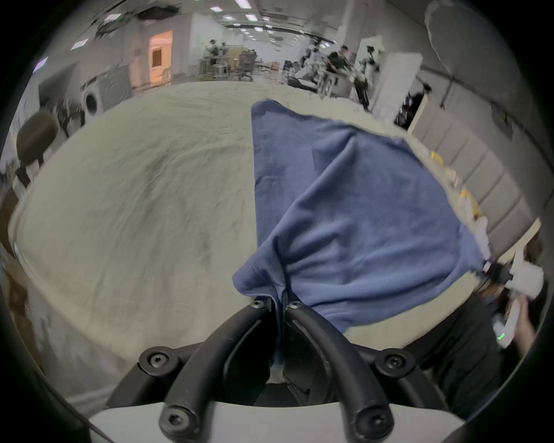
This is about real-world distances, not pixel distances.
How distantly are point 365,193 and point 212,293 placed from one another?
0.743 ft

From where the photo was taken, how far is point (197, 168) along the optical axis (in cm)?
18.2

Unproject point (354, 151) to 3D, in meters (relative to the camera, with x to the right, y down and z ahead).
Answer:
(0.150, -0.136, 0.277)

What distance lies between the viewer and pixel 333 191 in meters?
0.19

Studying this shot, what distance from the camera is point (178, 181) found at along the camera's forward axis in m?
0.17

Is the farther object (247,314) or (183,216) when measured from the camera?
(183,216)

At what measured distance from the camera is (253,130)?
255 mm

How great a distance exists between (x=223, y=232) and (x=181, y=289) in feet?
0.20

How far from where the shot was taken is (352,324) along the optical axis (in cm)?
11.5

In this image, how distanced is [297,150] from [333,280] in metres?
0.20

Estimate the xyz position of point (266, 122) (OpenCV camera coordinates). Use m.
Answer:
(-0.020, -0.192, 0.279)

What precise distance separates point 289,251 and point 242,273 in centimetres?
4.2

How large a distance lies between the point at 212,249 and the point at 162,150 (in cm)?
19.2

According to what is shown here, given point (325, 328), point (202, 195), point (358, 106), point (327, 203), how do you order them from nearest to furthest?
1. point (325, 328)
2. point (202, 195)
3. point (327, 203)
4. point (358, 106)

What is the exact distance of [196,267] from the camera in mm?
121

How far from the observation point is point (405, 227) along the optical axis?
0.20 meters

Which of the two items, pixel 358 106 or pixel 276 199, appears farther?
pixel 358 106

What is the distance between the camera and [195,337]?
93mm

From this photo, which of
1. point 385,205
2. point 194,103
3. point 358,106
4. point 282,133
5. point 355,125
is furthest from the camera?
point 358,106

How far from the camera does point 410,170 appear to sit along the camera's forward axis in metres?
0.33

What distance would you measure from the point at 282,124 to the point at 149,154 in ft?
0.81

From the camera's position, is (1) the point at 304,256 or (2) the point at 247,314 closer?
(2) the point at 247,314

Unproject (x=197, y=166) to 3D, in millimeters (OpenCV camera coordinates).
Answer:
(-100, -71, 184)
